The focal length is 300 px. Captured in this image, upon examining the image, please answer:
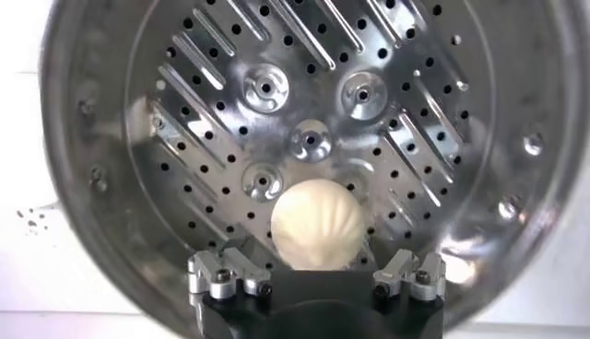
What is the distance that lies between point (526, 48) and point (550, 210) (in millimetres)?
99

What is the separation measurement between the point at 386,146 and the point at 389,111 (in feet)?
0.089

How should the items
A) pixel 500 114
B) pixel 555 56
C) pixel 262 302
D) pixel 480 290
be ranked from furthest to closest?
pixel 500 114 → pixel 480 290 → pixel 555 56 → pixel 262 302

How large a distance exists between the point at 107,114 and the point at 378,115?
0.191 metres

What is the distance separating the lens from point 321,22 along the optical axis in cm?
20.6

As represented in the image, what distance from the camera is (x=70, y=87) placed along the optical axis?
0.163m

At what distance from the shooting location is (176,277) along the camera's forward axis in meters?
0.222

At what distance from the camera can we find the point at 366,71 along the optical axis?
21.7 cm

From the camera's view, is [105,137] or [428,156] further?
[428,156]

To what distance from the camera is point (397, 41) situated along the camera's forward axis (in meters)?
0.211

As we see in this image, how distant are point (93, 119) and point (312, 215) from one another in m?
0.166

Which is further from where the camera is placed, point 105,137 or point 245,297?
point 105,137

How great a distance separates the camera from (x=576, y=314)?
49.1 cm

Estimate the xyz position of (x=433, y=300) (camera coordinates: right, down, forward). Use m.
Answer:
(0.066, 0.063, 0.146)

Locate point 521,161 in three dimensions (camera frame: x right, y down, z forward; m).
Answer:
(0.153, -0.006, 0.205)

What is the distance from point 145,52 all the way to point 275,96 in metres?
0.094

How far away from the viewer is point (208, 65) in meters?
0.214

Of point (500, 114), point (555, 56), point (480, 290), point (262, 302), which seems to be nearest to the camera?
point (262, 302)

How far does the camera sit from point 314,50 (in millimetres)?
213

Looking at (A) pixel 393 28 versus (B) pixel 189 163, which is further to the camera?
(B) pixel 189 163

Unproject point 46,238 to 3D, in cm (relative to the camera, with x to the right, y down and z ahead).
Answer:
(-36.1, 9.7, 42.9)

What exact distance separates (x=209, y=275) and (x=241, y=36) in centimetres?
15.7

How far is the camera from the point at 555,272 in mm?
462
